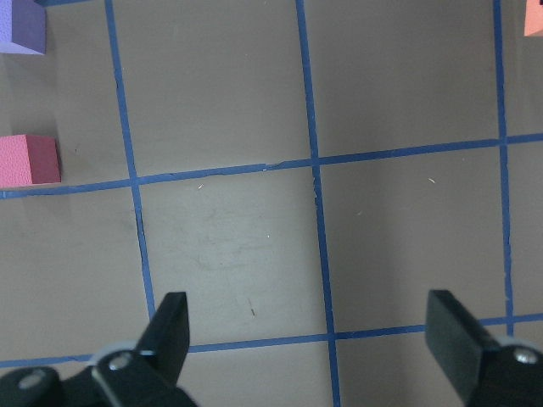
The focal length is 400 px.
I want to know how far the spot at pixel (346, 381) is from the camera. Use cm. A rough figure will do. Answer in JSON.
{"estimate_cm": 55}
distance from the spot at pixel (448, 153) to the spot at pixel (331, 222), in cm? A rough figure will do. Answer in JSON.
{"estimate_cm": 17}
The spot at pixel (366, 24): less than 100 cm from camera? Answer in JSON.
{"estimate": true}
